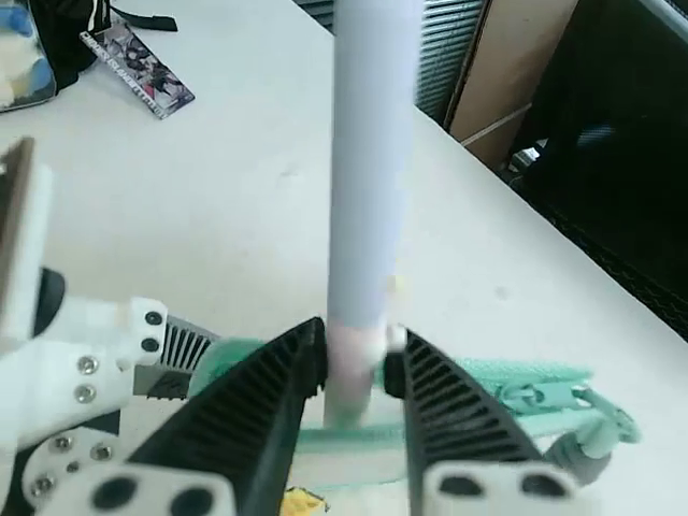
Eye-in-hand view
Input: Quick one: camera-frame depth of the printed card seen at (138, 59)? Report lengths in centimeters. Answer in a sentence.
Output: In this image, the depth of the printed card seen at (138, 59) is roughly 49.1 centimeters.
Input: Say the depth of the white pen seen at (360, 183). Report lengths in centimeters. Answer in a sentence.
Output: The white pen seen at (360, 183) has a depth from the camera of 10.1 centimeters.
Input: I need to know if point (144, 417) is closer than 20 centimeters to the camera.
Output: no
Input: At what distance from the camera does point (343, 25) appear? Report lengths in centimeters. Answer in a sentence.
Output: The camera is separated from point (343, 25) by 8.9 centimeters.
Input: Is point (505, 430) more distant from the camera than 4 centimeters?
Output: yes
